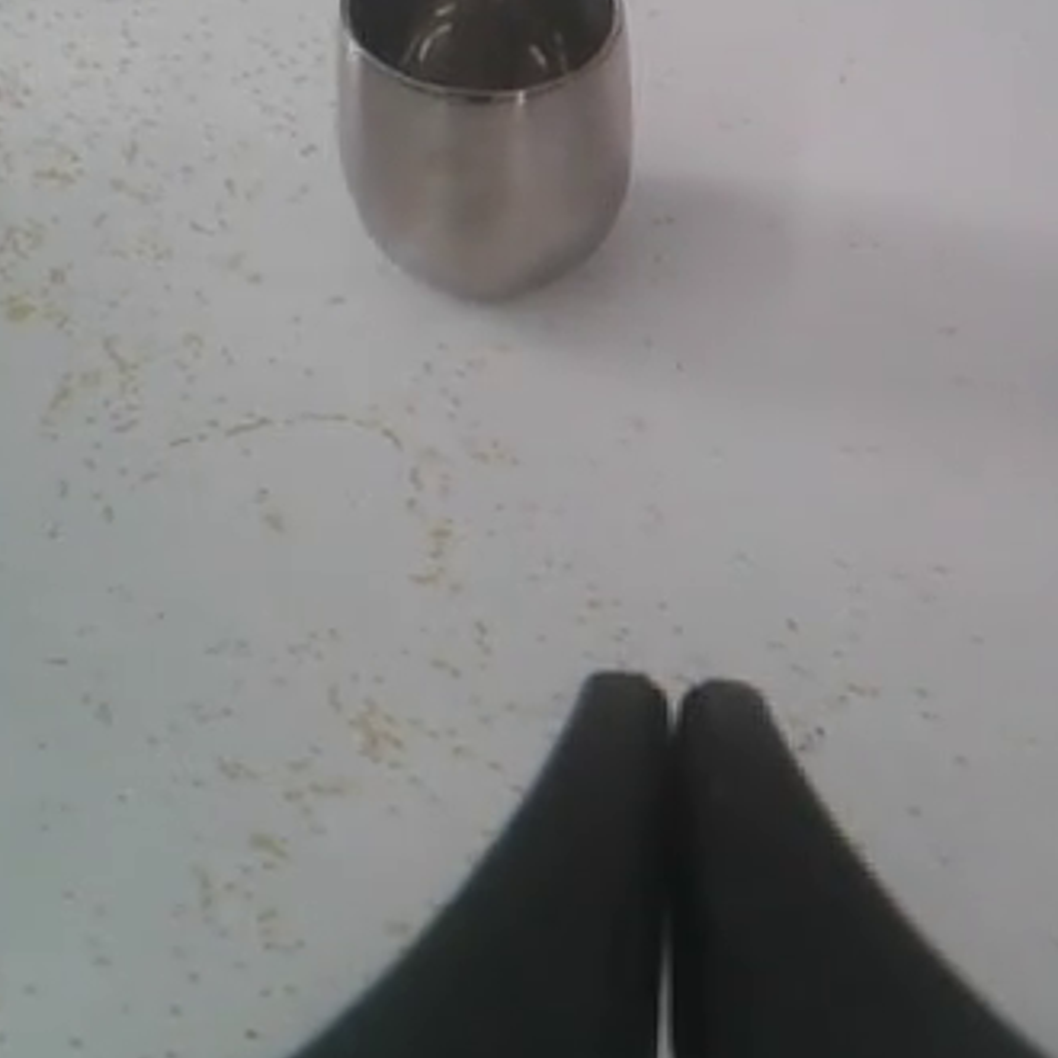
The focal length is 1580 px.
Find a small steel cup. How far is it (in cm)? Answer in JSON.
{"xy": [444, 33], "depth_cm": 40.1}
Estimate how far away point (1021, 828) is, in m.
0.329
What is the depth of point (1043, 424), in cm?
39.8
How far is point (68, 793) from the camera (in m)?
0.323
